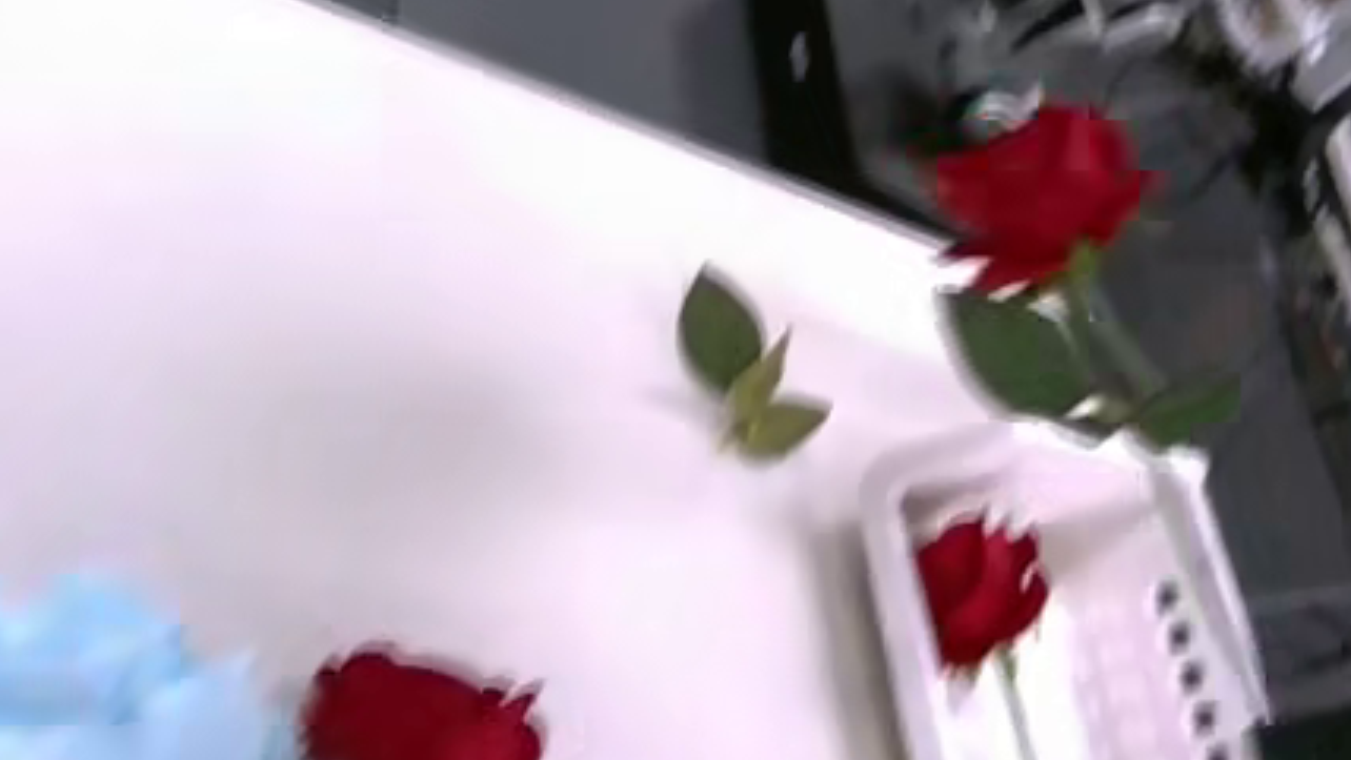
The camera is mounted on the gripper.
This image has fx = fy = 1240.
A gripper closing on the red flower at pixel 973,588 needs an opening of about 64mm.
The red flower at pixel 973,588 sits 637mm from the camera.
